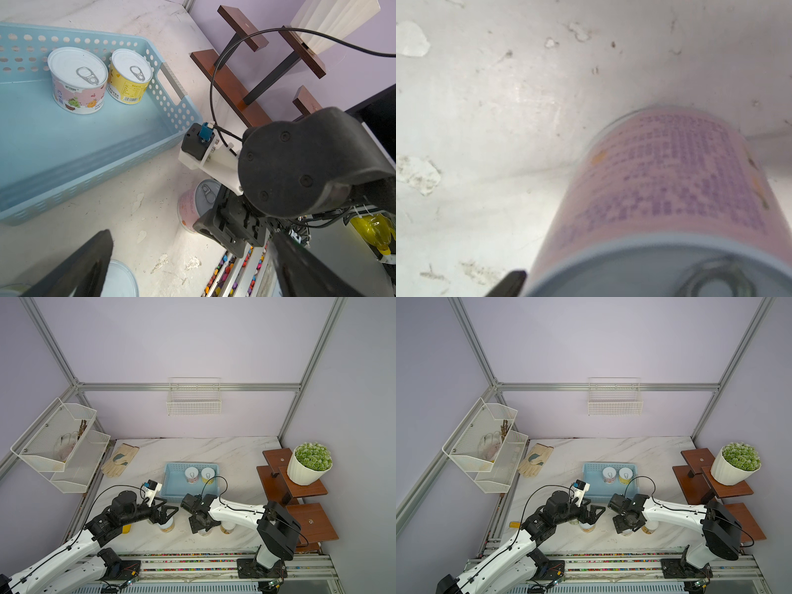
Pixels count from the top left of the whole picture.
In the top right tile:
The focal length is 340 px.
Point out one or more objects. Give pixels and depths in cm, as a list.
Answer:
- pink can (672, 194): 7.4 cm

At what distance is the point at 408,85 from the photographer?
0.131 metres

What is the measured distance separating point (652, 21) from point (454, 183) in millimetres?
93

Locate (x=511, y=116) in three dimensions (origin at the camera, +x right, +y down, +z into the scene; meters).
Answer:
(-0.027, -0.011, 0.129)

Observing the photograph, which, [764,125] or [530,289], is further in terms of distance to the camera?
[764,125]

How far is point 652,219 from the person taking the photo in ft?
0.225

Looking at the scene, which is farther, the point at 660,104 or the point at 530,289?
the point at 660,104

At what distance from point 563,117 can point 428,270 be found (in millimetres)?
88

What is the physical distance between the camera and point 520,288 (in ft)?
0.321

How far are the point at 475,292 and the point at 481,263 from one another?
15 millimetres

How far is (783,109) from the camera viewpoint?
0.354 feet

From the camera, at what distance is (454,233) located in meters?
0.156

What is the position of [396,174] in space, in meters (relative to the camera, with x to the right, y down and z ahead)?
(-0.070, 0.007, 0.148)

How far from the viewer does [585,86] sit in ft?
0.388

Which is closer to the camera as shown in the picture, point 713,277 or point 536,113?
point 713,277

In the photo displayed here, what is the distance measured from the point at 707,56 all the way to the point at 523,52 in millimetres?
61

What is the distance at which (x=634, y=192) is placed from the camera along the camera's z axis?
0.078 m

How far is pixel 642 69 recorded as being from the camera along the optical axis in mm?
112
